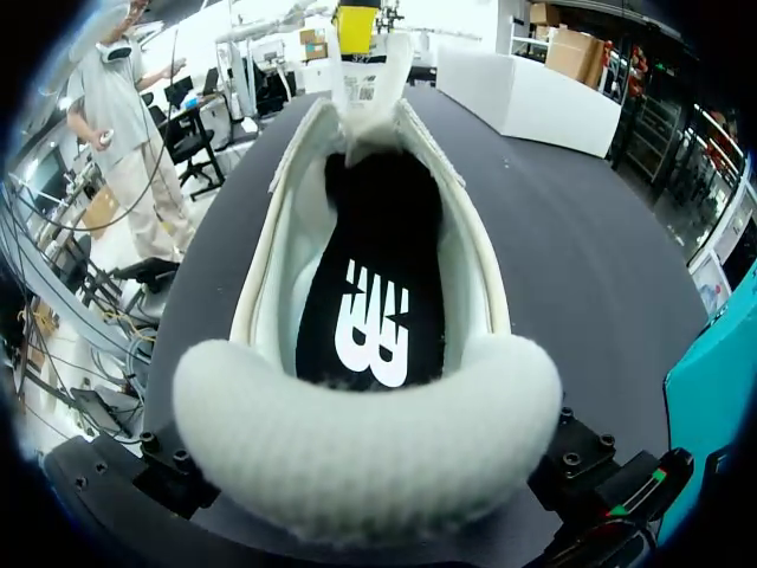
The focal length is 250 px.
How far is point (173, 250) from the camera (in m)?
1.001
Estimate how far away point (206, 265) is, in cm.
17.3
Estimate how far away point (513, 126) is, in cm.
30.8
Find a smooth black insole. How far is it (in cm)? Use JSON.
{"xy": [371, 326], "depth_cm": 10.0}
